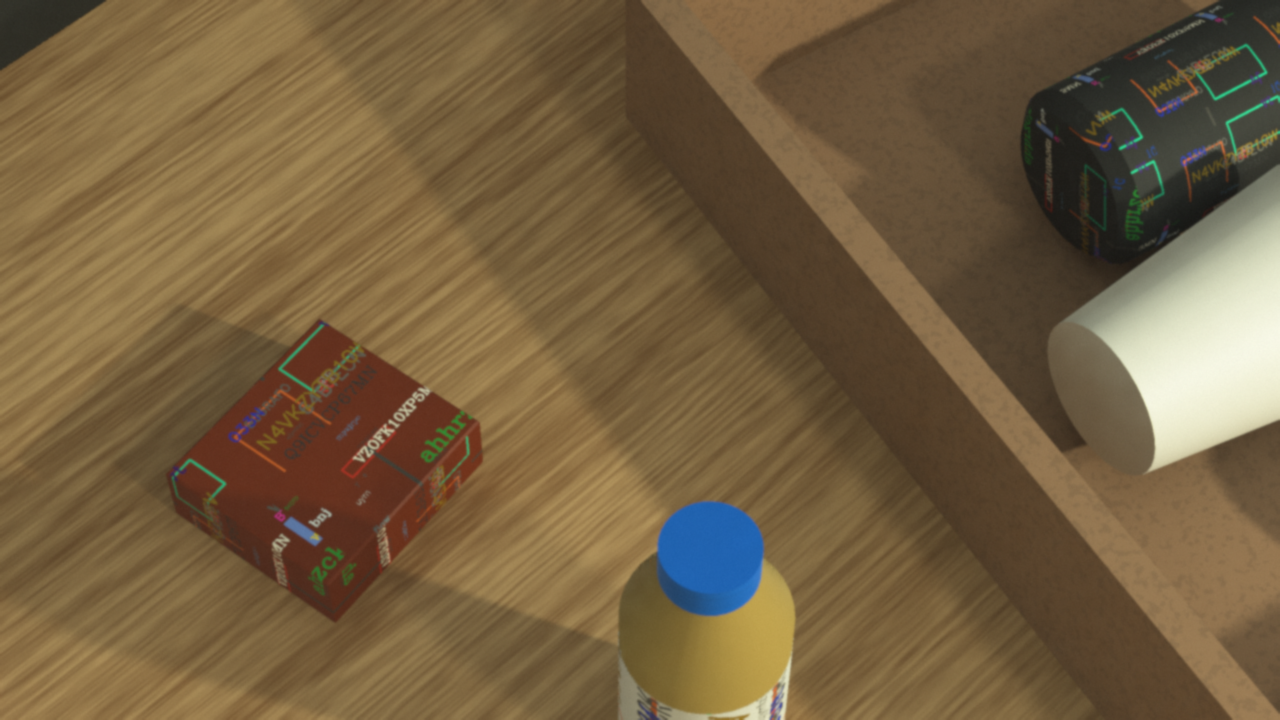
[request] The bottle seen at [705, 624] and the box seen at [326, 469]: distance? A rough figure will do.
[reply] 182 mm.
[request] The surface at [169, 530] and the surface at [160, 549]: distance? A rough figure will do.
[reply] 8 mm.
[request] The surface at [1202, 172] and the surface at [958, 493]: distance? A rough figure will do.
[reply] 145 mm.
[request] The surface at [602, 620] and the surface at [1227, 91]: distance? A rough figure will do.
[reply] 284 mm.
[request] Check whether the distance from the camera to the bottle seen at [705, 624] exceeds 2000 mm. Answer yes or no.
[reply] No.
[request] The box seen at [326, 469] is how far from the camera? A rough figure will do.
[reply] 894 mm.
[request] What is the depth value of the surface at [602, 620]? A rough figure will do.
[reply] 894 mm.
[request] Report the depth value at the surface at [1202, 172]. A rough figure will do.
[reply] 932 mm.
